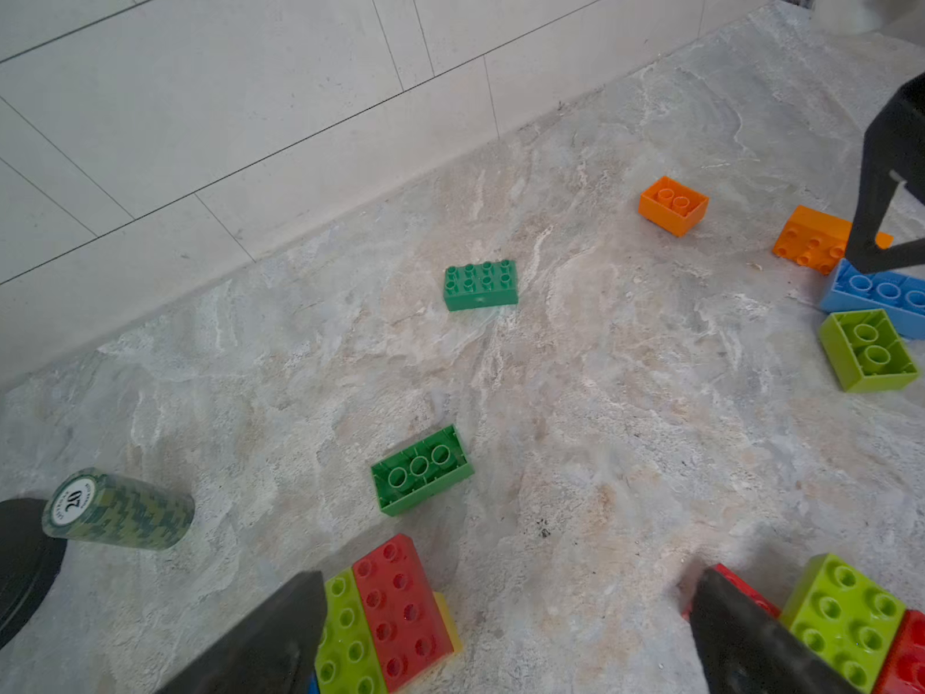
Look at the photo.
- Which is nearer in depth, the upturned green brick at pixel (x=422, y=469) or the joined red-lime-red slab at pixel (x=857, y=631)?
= joined red-lime-red slab
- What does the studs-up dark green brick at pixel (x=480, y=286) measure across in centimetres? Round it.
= 4
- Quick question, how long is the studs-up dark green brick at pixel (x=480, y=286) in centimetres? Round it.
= 6
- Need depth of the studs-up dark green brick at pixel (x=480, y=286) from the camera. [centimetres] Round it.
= 33
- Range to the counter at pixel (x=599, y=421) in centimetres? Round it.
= 27
